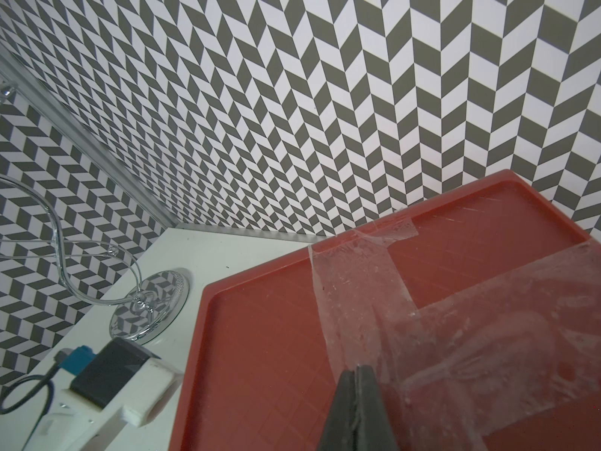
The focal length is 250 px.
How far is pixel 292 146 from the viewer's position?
0.391m

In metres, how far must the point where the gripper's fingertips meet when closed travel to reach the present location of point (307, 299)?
0.057

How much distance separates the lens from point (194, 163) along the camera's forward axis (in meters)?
0.541

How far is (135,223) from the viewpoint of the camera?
29.69 inches

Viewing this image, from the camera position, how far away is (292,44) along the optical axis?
28.8 centimetres

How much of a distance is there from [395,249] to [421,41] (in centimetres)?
19.9

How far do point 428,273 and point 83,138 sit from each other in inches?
31.03

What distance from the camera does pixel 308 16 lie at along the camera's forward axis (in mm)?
263

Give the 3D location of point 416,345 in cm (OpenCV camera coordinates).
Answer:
(5.8, 5.5, 11.9)

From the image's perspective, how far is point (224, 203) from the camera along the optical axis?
59.8 centimetres

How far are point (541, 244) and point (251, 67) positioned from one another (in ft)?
1.130

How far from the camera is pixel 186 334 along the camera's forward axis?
1.517 feet

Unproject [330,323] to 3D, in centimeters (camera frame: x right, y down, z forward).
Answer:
(1.7, 5.0, 13.7)

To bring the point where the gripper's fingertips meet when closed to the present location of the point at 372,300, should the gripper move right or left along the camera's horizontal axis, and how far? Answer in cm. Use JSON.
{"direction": "right", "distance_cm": 2.7}

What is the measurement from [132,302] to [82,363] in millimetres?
420

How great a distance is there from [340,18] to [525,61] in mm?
173

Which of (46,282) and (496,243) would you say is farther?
(46,282)

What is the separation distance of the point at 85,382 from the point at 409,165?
0.351 m

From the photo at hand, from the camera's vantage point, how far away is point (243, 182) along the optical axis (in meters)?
0.512

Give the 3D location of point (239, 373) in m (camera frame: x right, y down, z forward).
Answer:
(-0.031, 0.073, 0.135)

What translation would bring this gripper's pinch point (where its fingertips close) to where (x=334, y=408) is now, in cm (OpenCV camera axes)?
(-0.5, -0.3, -2.1)

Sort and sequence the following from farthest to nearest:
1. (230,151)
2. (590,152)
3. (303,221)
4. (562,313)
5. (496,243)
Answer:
(303,221) > (230,151) > (590,152) > (496,243) > (562,313)

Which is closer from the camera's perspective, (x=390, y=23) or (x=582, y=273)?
(x=582, y=273)

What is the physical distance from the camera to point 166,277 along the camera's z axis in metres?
0.545

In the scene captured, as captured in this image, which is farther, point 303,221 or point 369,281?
point 303,221

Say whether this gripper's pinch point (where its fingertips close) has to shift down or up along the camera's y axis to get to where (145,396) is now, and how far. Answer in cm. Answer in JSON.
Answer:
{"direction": "down", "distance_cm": 4.1}

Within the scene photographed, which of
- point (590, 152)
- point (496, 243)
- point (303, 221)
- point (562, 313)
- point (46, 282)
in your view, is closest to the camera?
point (562, 313)
